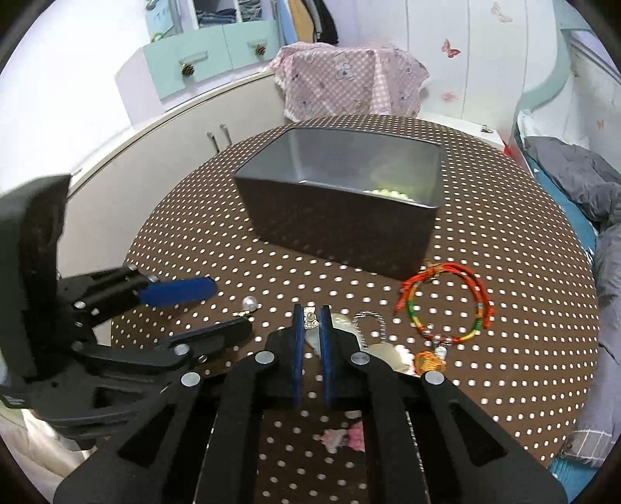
does pixel (193, 243) sit closer to the lens than the dark grey box at (342, 202) does
Options: Yes | No
No
Determine whether the pink cloth-covered chair at (349, 81) is positioned at a distance of less than 200 centimetres from the camera.
Options: Yes | No
Yes
How far away from the viewer does the cabinet at (175, 132) sit?
Options: 60.5 centimetres | 125.4 centimetres | 259.9 centimetres | 538.8 centimetres
60.5 centimetres
